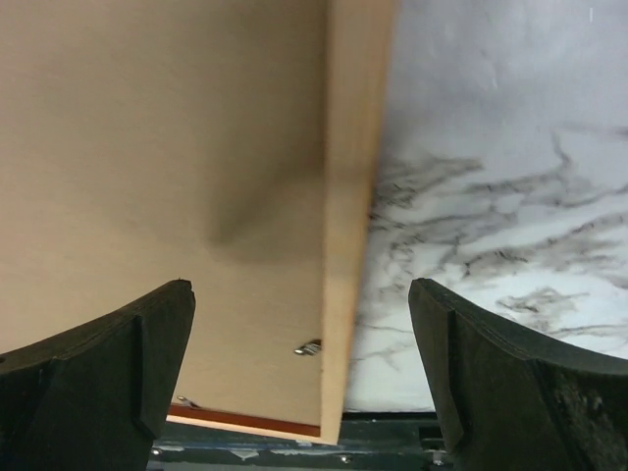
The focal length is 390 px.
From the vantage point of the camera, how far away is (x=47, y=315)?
0.791 feet

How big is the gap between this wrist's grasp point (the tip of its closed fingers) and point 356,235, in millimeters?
30

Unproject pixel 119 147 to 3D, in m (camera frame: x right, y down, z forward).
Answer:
(-0.074, -0.033, 0.142)

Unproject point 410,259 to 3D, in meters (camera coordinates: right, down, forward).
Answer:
(0.041, 0.009, 0.166)

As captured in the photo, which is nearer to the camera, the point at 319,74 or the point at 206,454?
the point at 319,74

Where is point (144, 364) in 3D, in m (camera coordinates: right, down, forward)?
(-0.048, 0.035, 0.106)

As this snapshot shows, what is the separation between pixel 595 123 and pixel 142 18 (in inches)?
5.35

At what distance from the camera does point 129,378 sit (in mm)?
97

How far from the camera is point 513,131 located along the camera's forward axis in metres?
0.119

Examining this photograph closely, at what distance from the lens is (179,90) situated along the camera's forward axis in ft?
0.403

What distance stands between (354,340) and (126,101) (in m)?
0.164

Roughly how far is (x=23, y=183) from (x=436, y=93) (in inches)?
6.68

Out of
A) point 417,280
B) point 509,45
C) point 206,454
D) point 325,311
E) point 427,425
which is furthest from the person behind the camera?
point 206,454

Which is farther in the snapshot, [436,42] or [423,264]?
[423,264]

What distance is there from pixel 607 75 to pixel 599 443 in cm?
9.7

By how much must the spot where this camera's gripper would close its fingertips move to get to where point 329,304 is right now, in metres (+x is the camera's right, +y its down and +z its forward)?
(0.012, 0.012, 0.034)

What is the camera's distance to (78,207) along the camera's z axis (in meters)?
0.169

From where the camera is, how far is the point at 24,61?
0.124 metres

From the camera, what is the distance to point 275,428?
0.299 metres

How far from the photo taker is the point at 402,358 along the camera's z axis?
0.228 meters

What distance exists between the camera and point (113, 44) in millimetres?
115

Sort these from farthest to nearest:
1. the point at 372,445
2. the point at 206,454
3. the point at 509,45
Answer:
the point at 206,454 → the point at 372,445 → the point at 509,45

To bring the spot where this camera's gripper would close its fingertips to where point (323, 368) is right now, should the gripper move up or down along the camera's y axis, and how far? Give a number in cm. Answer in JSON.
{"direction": "down", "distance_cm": 5.7}

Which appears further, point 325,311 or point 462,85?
point 325,311

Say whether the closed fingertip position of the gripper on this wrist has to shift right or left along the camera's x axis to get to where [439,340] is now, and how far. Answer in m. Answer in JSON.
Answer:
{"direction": "right", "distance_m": 0.043}

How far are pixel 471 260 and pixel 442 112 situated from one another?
2.78 inches

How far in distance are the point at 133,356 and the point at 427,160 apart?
0.107 m
